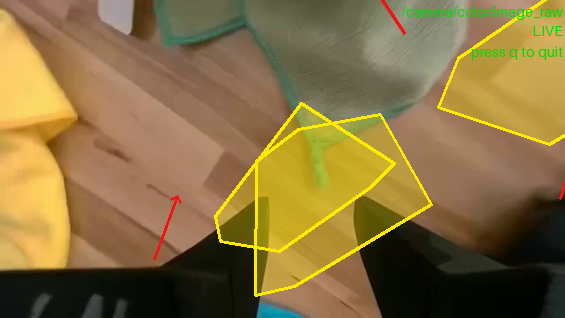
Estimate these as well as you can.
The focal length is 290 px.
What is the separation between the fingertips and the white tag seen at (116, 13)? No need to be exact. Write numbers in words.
eight inches
